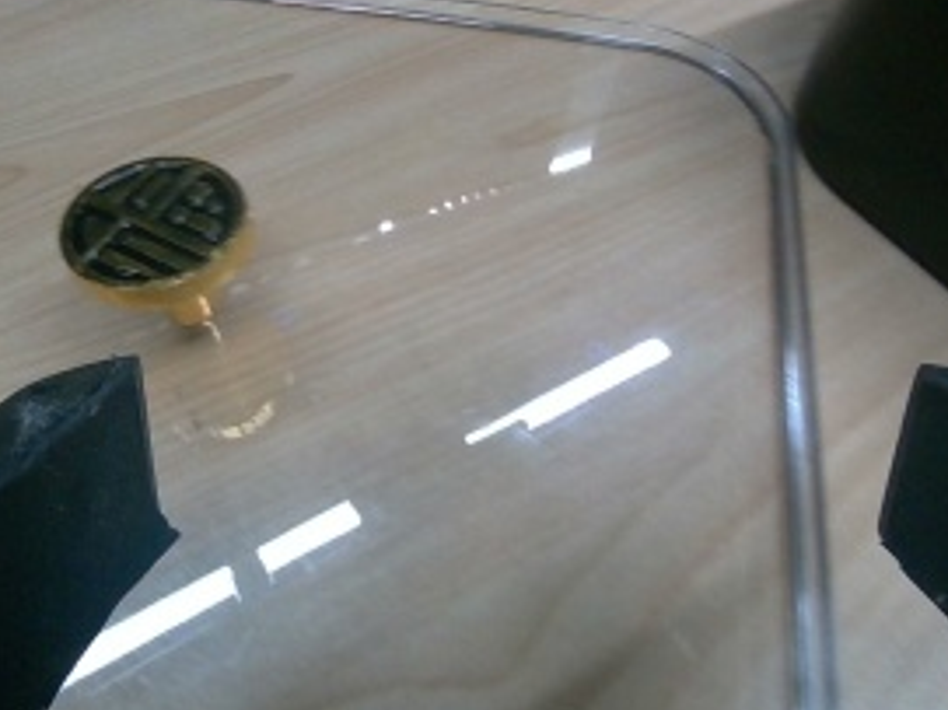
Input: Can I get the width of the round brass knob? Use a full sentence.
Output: The real width of the round brass knob is roughly 3.1cm.
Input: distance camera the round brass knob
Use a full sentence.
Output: The round brass knob appears at a camera distance of 13.0cm.
